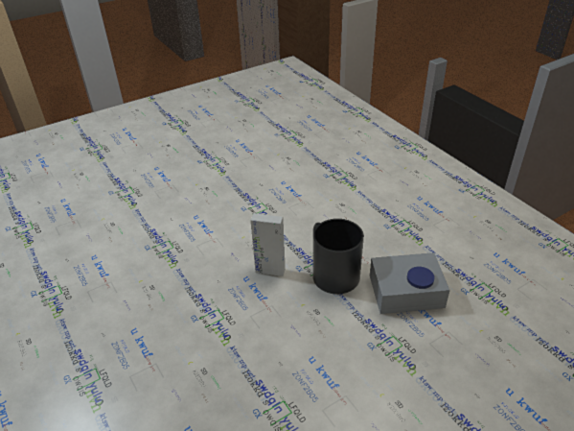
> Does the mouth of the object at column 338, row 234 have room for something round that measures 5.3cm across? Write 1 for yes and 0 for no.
1
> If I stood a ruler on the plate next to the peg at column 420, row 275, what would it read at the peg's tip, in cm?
approximately 0.8cm
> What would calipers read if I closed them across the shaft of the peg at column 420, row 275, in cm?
approximately 4.8cm
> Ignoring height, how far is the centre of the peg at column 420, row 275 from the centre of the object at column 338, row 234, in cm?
approximately 15.6cm
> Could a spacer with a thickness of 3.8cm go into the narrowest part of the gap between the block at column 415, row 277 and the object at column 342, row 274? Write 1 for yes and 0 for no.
0
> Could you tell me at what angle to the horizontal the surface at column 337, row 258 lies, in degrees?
approximately 90°
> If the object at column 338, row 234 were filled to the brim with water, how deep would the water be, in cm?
approximately 10.4cm
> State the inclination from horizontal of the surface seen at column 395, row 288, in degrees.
approximately 0°
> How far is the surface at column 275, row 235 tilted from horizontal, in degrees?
approximately 90°
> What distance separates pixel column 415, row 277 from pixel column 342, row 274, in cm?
approximately 12.9cm
